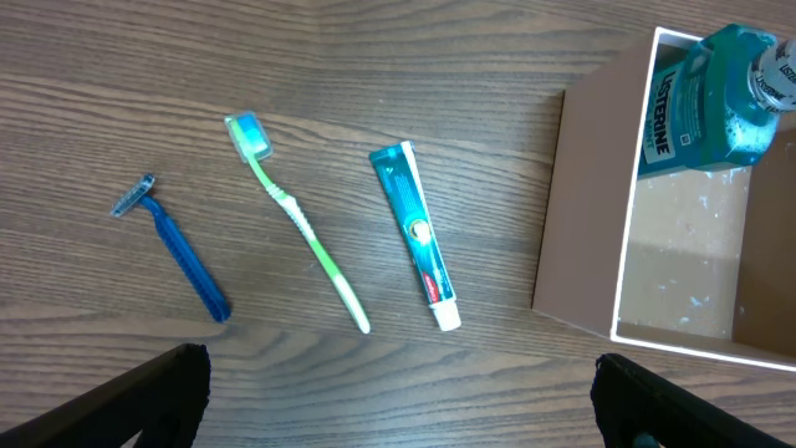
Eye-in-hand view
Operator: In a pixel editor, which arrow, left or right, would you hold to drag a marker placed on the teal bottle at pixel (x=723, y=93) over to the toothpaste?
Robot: Left
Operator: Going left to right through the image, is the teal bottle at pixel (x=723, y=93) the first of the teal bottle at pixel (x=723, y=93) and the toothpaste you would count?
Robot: No
